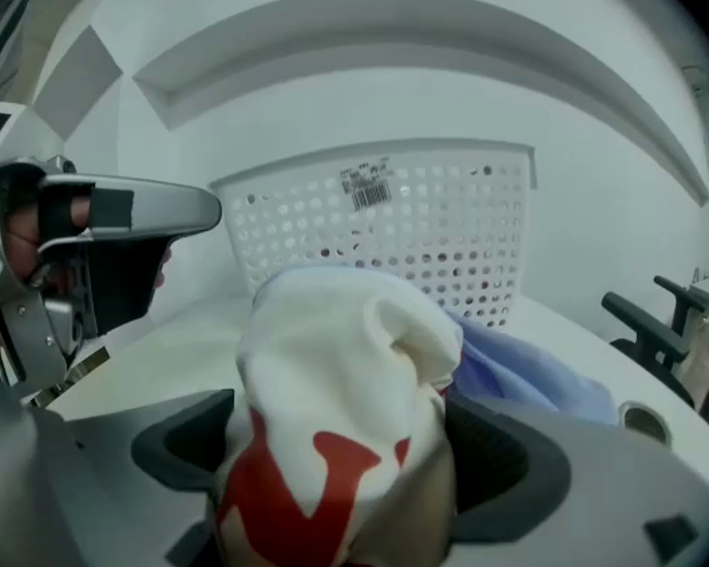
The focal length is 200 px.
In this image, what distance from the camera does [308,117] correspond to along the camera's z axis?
41.2cm

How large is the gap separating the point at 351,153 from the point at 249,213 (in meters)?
0.11

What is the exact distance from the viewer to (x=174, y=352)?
26.5 centimetres

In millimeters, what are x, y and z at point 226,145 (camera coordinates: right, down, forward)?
(-326, -376, 419)

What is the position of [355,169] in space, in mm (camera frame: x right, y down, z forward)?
(2, -98, 162)

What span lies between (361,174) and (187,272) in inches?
23.22

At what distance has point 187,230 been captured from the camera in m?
0.09

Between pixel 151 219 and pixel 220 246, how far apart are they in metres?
0.51

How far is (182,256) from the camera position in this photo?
465mm

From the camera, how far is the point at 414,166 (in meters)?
0.16

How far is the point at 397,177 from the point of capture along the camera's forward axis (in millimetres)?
165

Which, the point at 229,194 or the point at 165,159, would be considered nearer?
the point at 229,194

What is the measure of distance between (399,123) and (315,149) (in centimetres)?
21.2

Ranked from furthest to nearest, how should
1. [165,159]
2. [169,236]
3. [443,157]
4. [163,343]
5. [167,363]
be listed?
1. [165,159]
2. [163,343]
3. [167,363]
4. [443,157]
5. [169,236]

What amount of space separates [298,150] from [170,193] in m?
0.46

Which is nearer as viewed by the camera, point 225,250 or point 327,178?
point 327,178

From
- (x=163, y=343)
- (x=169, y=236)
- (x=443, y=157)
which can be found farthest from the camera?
(x=163, y=343)

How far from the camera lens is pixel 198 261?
50.0 centimetres

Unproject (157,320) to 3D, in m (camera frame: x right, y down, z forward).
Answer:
(-0.486, 0.083, 0.360)

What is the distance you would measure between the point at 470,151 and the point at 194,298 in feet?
2.27

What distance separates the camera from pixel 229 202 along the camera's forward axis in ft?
0.56

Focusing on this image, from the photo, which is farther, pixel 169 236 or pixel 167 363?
pixel 167 363

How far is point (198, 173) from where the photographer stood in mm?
434
